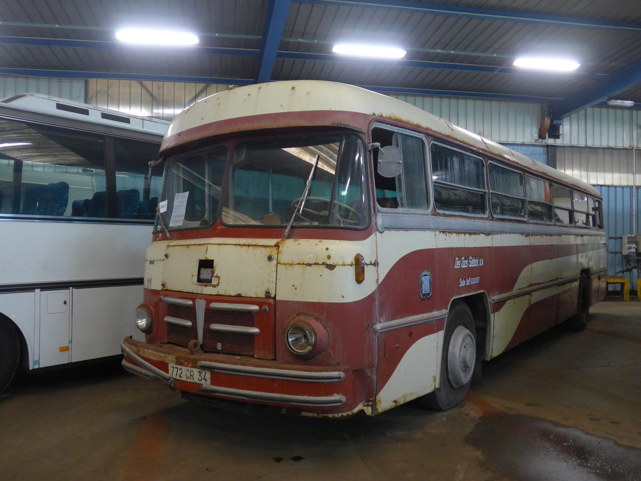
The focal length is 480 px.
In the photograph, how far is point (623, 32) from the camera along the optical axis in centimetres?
1079

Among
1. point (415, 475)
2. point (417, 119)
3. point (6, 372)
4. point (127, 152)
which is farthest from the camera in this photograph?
point (127, 152)

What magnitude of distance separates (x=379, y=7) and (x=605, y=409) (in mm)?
7779

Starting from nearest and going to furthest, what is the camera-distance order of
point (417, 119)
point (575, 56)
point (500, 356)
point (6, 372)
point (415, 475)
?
point (415, 475) → point (417, 119) → point (6, 372) → point (500, 356) → point (575, 56)

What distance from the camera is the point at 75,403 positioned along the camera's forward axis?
16.7 feet

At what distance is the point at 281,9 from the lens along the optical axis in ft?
28.9

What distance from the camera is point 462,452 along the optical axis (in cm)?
379

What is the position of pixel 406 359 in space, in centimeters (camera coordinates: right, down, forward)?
(68, 94, 383)

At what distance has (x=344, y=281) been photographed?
130 inches

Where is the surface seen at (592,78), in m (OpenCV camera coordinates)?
(7.53, -4.48, 13.35)

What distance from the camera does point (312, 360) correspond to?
328 centimetres

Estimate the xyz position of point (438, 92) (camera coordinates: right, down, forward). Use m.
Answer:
(3.51, -4.40, 14.31)

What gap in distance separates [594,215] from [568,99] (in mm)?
6210

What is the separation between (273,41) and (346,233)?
776cm

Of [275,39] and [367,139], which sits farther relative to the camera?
[275,39]

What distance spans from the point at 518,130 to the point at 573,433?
42.6 ft

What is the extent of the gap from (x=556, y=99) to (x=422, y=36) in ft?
21.9

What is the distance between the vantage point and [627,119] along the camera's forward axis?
16.2 metres

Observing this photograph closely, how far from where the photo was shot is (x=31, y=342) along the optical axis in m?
5.09

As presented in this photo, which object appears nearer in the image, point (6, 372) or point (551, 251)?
point (6, 372)

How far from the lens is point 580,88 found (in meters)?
14.4

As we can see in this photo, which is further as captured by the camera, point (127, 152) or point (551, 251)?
point (551, 251)

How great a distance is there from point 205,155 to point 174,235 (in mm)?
760
